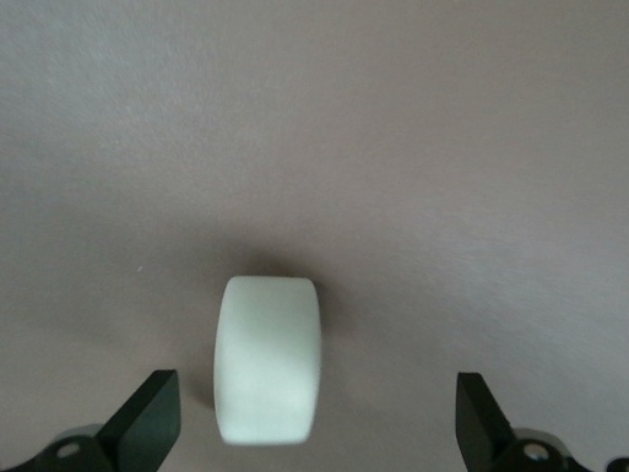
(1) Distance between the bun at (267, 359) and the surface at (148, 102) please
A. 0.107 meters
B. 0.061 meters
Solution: A. 0.107 meters
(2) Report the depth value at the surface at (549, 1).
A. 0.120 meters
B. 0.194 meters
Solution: B. 0.194 meters
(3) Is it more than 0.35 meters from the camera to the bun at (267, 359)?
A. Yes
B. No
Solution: B. No
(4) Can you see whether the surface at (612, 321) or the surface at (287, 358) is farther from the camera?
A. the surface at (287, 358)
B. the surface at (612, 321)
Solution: B. the surface at (612, 321)
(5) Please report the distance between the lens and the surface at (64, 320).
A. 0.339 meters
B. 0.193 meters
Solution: B. 0.193 meters
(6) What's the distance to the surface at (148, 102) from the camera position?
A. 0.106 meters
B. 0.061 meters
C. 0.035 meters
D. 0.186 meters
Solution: D. 0.186 meters
